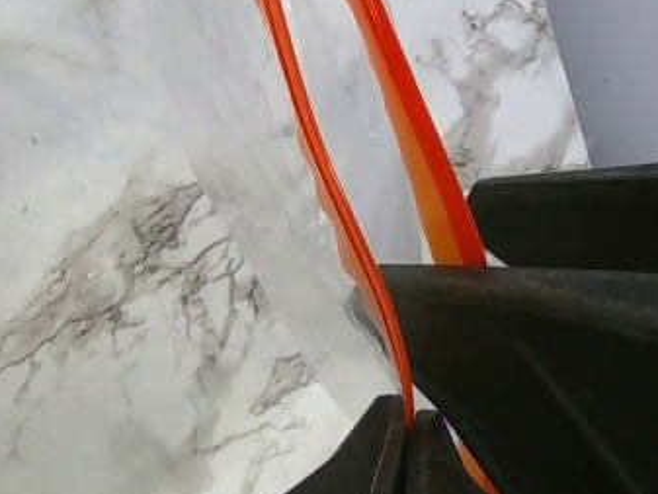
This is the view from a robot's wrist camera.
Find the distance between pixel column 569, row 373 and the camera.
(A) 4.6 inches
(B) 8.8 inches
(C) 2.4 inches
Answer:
A
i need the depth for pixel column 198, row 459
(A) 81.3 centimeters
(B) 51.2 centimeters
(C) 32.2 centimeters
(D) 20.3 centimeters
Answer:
C
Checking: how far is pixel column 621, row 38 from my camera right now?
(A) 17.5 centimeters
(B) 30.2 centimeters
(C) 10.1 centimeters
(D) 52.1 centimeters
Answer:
D
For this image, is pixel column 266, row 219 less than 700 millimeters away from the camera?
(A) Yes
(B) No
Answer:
A
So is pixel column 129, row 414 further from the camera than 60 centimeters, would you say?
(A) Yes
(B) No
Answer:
B
